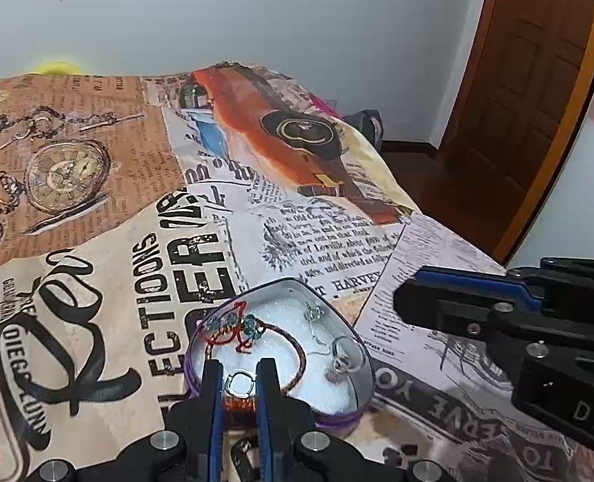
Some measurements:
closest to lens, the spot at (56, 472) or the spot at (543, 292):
the spot at (56, 472)
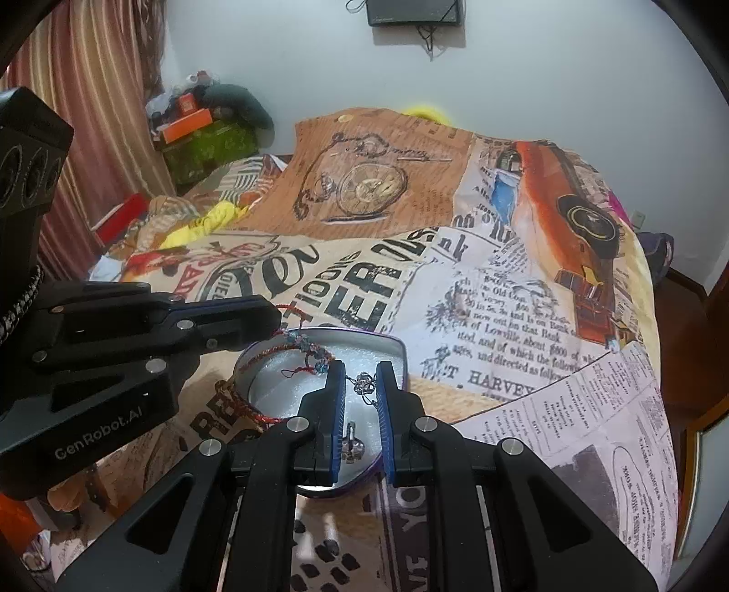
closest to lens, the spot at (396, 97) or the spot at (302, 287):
the spot at (302, 287)
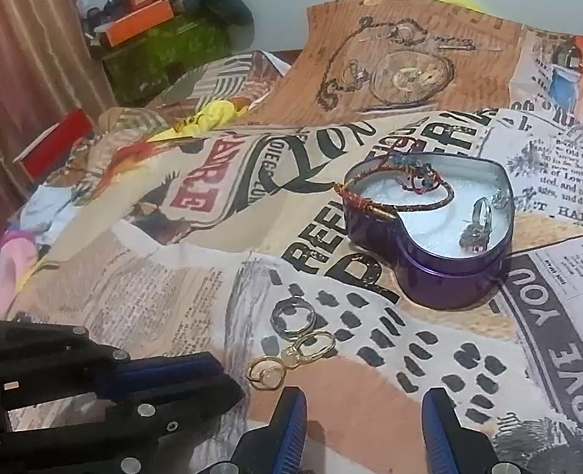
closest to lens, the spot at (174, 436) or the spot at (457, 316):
the spot at (174, 436)
